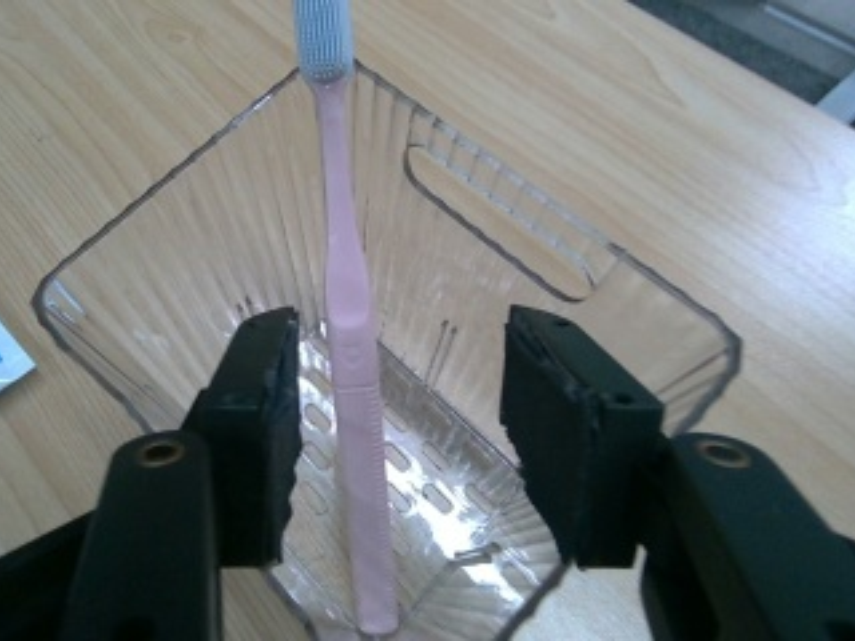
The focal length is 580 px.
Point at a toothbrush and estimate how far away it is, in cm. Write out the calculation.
Location: (346, 308)
Edge pixels: (328, 319), (373, 315)
Size in the image = sqrt((373 - 328)^2 + (319 - 315)^2) = 45 px
Real size: about 1.1 cm
Depth = focal length * real size / size in the image = 580 * 1.1 / 45 = 14.2 cm
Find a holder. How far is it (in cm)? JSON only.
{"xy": [134, 273], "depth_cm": 13.5}
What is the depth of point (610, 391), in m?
0.07
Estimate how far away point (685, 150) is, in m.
0.27
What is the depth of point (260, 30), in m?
0.31
